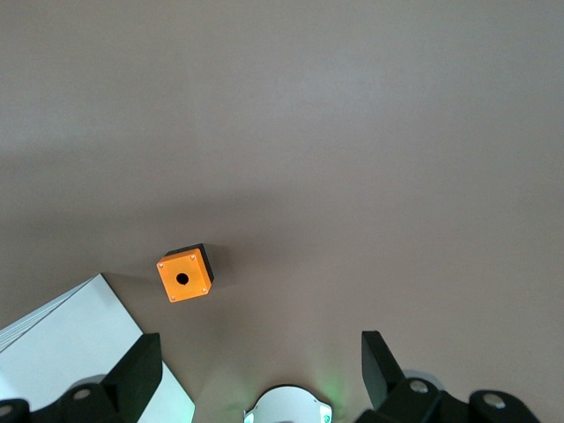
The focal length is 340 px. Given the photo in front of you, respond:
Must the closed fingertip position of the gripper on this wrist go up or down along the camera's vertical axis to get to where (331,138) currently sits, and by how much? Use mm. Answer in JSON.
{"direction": "up", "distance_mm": 192}

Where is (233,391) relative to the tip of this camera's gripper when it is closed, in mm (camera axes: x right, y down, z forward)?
(-97, 325, 566)

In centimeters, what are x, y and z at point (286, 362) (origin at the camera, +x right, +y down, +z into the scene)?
(0.6, 31.4, 71.3)

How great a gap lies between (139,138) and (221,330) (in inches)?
15.87

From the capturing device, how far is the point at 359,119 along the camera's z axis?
599 mm

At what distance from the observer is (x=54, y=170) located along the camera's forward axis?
61.6 centimetres

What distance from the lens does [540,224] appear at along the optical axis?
64.6 centimetres

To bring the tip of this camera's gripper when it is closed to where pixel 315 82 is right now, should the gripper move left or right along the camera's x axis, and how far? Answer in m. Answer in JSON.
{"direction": "right", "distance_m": 0.066}

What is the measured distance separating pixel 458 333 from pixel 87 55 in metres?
0.87

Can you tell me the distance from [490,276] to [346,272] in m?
0.29

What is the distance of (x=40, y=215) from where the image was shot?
0.64 meters

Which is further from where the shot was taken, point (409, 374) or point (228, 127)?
point (409, 374)

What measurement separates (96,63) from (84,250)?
0.34m

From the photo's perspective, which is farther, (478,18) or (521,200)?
(521,200)

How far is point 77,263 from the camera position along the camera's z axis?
65.7cm

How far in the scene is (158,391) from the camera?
25.11 inches

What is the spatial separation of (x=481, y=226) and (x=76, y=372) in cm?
72.6

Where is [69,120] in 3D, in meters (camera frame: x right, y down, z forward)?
(-0.379, -0.164, 0.596)

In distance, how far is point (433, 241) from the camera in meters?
0.65

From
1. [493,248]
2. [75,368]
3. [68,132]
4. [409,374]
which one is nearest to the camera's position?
[75,368]

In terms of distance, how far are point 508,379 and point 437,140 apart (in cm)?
54.3

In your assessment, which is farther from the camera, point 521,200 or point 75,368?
point 521,200

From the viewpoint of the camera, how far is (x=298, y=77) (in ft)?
1.91

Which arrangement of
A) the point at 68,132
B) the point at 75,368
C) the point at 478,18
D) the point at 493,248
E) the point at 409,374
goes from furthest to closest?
the point at 409,374 > the point at 493,248 > the point at 68,132 > the point at 478,18 > the point at 75,368

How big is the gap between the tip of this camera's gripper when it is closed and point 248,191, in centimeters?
47.8

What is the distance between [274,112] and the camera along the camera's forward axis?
0.60 m

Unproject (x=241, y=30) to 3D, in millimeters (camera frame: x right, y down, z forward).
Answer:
(-70, -304, 564)
